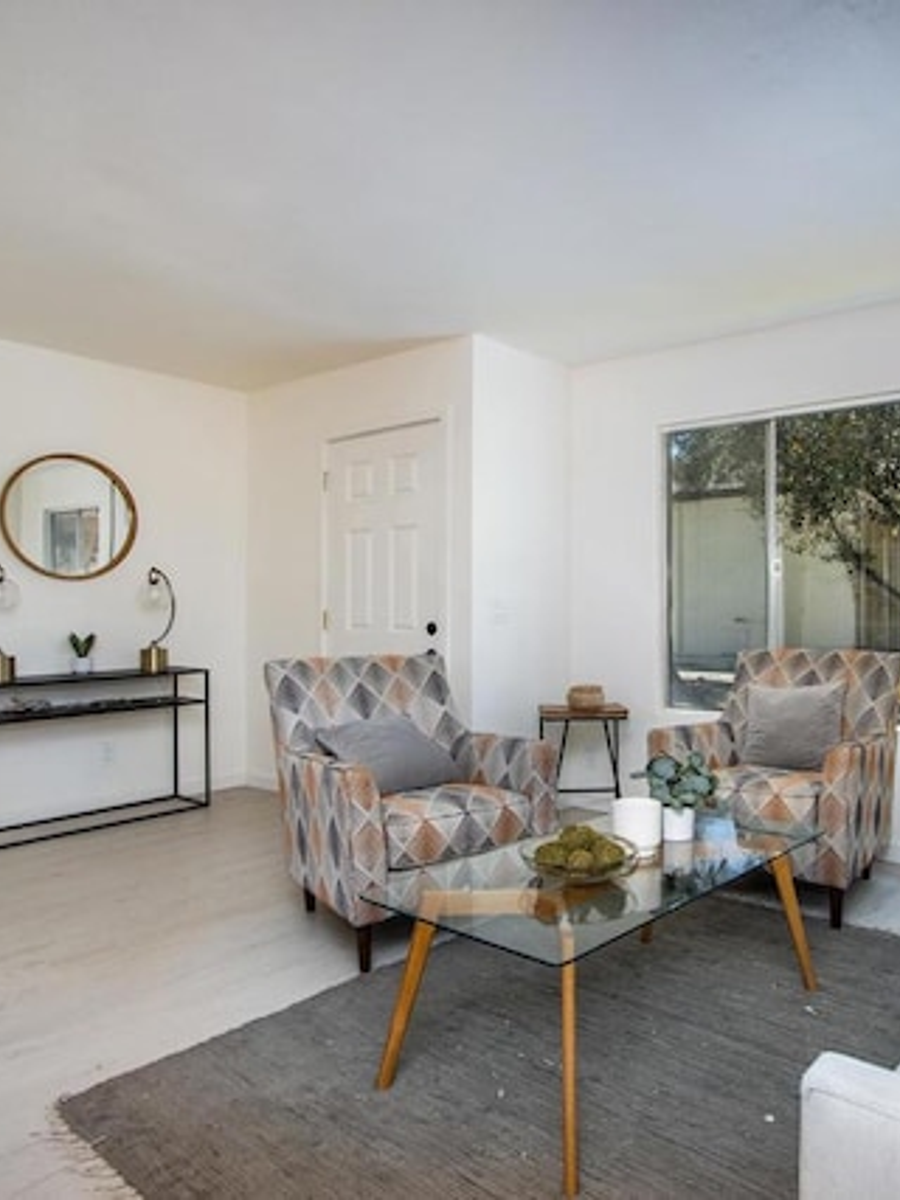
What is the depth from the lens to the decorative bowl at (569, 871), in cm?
226.0
